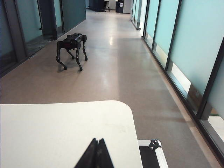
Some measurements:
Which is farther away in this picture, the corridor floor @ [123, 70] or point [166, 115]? corridor floor @ [123, 70]
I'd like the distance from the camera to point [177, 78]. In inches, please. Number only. 74.1
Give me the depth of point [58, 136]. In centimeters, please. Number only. 30.4
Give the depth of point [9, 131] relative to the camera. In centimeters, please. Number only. 31.1
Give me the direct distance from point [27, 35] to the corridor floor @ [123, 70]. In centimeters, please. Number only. 151.9
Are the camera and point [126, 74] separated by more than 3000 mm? No.
